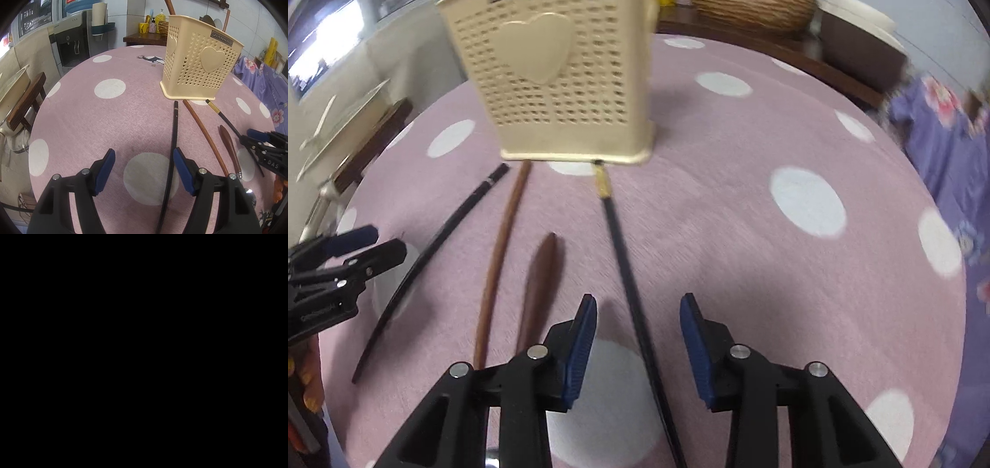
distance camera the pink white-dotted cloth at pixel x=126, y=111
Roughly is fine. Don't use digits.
Eighteen centimetres.

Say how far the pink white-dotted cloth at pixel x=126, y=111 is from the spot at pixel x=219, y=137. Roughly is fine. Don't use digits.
Seventeen centimetres.

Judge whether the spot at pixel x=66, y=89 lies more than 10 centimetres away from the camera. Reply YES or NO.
YES.

